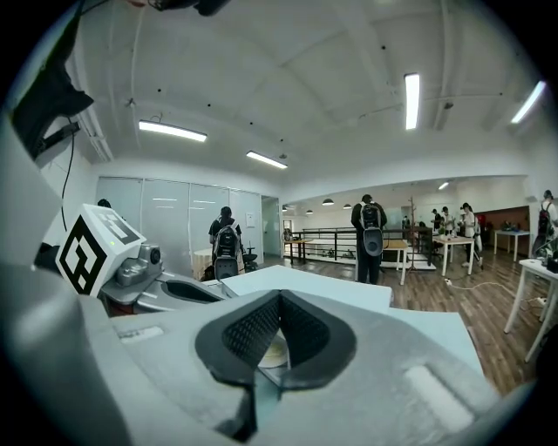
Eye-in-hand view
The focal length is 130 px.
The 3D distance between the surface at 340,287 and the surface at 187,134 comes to 9 ft.
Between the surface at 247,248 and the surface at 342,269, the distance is 9 ft.
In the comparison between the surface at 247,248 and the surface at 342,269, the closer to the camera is the surface at 342,269.
